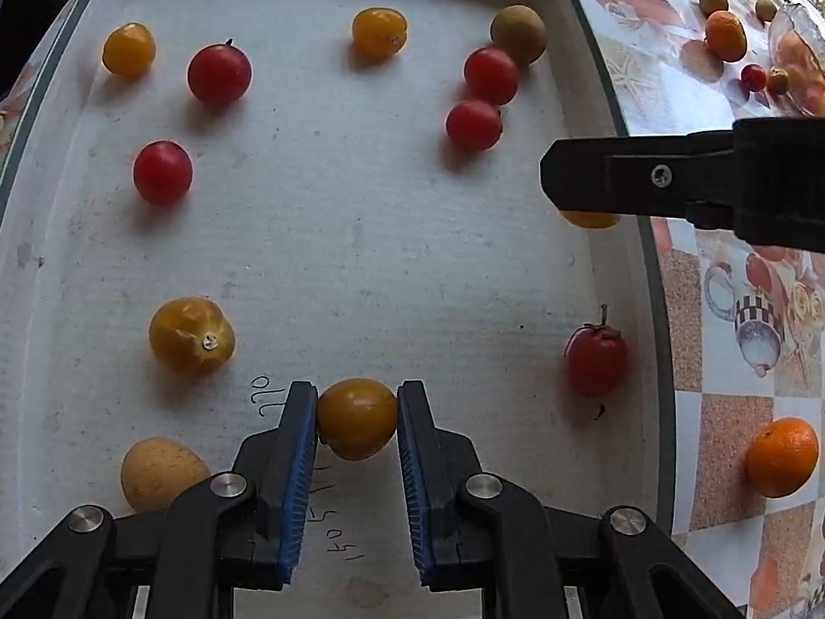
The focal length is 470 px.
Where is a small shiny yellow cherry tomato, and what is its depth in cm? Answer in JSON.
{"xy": [189, 329], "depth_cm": 11.8}
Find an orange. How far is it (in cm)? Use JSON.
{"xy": [725, 31], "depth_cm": 21.5}
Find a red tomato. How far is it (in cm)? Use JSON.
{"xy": [163, 166], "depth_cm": 13.5}
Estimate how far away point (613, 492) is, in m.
0.137
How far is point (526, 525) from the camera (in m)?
0.066
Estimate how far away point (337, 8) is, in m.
0.186
